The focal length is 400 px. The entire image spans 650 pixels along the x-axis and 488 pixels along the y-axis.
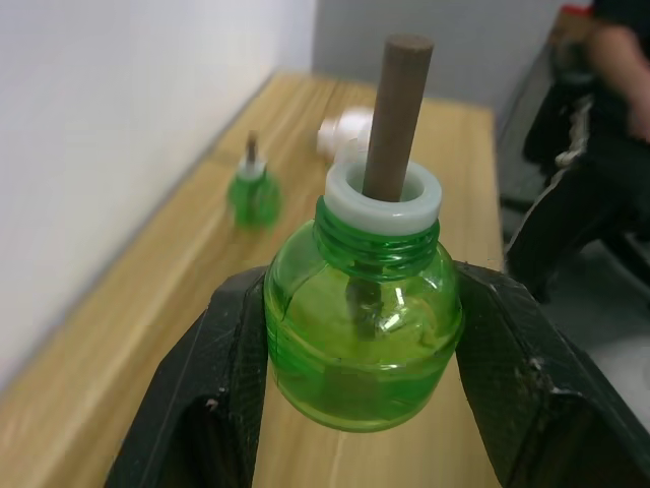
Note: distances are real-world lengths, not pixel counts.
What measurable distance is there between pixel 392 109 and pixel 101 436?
245mm

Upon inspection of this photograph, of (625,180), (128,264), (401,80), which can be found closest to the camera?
(401,80)

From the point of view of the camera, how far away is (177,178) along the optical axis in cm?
38.2

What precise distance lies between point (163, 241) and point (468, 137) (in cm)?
40.3

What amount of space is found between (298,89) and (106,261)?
0.36 metres

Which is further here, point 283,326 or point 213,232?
point 213,232

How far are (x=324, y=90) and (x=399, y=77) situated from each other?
20.63 inches

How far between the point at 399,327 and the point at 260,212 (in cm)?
27.5

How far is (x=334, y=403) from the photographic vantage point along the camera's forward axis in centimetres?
8.2

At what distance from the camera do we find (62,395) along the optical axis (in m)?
0.24

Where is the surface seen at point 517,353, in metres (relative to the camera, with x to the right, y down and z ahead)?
(0.031, 0.018, 0.063)

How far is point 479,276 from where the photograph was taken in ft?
0.27

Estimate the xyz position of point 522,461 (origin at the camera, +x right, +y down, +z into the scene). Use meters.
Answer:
(0.031, 0.035, 0.063)

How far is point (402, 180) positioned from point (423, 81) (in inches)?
0.68

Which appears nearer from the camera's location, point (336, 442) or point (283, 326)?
point (283, 326)

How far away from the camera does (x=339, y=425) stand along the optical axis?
0.283 feet

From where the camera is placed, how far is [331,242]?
0.237 feet

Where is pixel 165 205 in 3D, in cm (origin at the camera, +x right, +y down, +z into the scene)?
(-14.6, -3.3, 36.7)

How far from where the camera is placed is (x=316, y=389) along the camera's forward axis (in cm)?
8.1

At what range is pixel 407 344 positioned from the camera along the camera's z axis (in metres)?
0.07

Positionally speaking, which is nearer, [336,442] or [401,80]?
[401,80]

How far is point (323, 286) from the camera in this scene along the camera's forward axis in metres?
0.07

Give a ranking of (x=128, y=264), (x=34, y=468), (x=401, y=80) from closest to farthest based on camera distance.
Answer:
(x=401, y=80) → (x=34, y=468) → (x=128, y=264)
